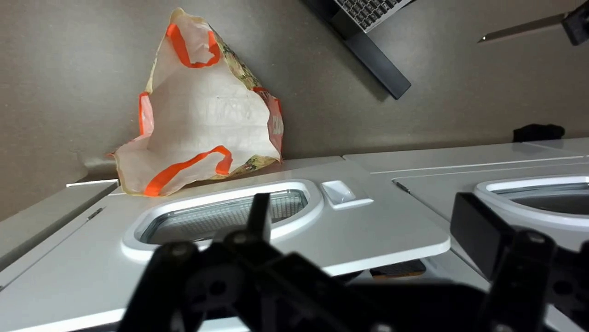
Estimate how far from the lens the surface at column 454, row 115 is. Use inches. 50.0 in
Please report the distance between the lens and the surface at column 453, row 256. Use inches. 19.6 in
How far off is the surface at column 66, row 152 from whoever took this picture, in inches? 44.8 in
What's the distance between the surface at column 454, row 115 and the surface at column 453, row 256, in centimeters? 91.4 cm
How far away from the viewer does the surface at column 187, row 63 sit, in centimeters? 95.4 cm
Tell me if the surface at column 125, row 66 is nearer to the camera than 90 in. yep
